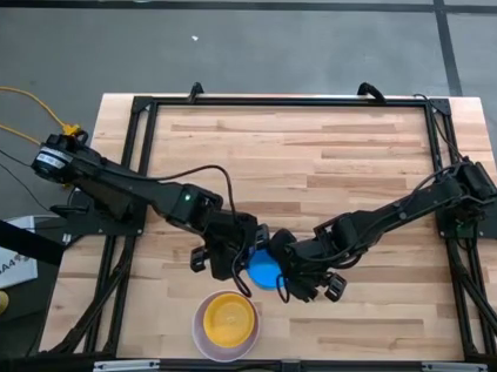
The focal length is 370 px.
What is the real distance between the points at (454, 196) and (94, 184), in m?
0.71
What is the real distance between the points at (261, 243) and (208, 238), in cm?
10.7
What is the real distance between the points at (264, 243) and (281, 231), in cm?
5.5
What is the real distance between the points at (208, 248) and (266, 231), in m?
0.12
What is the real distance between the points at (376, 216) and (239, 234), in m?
0.24
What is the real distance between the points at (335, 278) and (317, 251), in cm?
16.5
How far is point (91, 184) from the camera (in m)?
0.79
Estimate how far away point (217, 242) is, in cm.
74.1
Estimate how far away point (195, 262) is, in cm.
79.0
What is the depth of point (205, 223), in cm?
67.7
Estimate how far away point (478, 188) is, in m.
0.67
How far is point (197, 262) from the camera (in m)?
0.79
